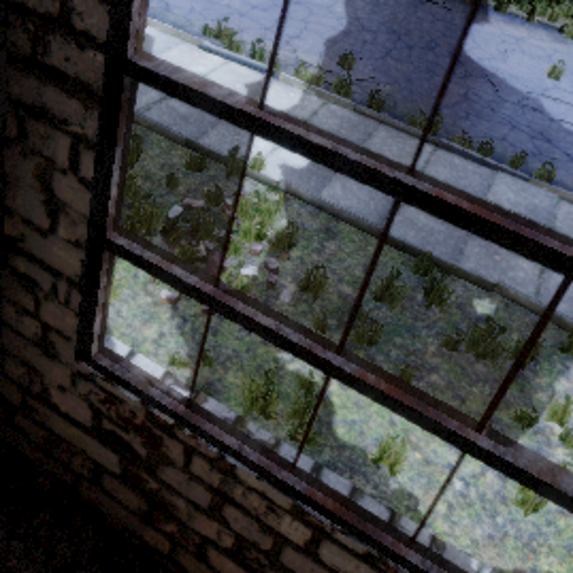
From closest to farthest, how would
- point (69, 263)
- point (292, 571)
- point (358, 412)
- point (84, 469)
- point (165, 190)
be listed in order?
1. point (69, 263)
2. point (292, 571)
3. point (84, 469)
4. point (358, 412)
5. point (165, 190)

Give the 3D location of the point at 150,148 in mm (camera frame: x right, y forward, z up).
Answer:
(-1932, 9306, 1983)

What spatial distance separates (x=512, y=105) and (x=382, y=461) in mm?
9023

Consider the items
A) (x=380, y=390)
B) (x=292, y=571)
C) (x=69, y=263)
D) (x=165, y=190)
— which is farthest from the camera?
(x=165, y=190)

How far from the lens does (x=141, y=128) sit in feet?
31.5

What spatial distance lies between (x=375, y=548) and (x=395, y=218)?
599 centimetres

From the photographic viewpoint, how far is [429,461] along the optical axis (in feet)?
22.3

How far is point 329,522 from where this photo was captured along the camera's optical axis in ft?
13.4

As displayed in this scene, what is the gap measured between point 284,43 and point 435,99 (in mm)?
3157

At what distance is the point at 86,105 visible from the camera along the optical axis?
124 inches

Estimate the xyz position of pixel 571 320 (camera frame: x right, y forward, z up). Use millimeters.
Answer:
(3320, 8543, -281)

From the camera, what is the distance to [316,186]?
958cm

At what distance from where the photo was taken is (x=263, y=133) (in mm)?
2850

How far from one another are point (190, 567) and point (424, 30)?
1352 cm

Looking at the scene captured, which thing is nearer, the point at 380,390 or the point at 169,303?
the point at 380,390

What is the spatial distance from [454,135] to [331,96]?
2.16 m

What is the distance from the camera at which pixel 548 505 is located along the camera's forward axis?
6.81 meters

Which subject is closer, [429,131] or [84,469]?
[84,469]

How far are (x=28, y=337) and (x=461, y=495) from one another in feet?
13.4

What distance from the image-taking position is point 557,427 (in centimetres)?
749

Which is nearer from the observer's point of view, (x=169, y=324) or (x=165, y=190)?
(x=169, y=324)

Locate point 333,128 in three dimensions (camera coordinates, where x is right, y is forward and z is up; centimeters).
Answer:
(75, 1089, 262)

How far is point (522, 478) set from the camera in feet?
10.8
